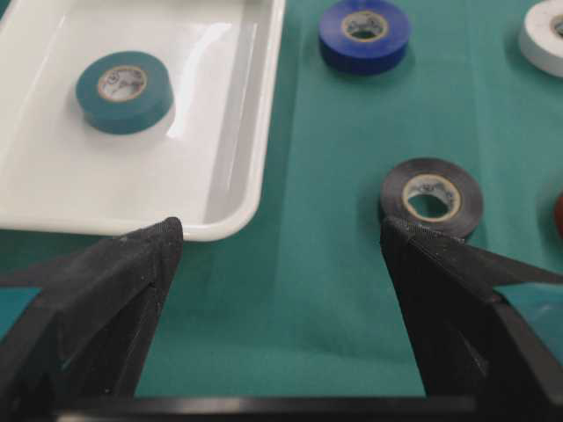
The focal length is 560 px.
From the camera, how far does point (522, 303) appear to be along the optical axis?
9.5 centimetres

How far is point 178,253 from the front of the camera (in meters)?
0.16

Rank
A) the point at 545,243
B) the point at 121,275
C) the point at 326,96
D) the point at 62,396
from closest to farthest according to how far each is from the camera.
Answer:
the point at 62,396 < the point at 121,275 < the point at 545,243 < the point at 326,96

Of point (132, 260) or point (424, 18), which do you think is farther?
point (424, 18)

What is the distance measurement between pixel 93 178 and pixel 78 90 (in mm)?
74

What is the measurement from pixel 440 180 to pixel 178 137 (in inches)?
7.67

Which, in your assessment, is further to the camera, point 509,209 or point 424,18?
point 424,18

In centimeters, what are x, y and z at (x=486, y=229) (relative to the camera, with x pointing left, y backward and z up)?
(-14.2, -37.4, -1.5)

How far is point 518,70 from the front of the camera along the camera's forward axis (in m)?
0.45

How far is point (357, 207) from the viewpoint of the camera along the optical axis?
0.39m

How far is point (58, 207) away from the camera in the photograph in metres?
0.40

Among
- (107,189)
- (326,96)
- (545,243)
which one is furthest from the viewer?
(326,96)

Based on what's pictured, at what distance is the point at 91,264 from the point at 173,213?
10.97 inches

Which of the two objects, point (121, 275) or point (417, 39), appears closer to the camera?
point (121, 275)

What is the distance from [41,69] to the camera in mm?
471

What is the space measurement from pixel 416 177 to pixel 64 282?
306 millimetres

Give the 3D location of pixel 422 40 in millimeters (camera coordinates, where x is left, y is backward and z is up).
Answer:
(-126, -473, 141)

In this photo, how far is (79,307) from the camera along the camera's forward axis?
3.79 inches

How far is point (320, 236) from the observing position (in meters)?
0.38

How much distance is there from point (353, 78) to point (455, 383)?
0.36 m

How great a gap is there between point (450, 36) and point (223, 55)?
194mm

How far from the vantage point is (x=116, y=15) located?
505 millimetres

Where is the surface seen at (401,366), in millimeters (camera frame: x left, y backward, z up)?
(-75, -328, -93)
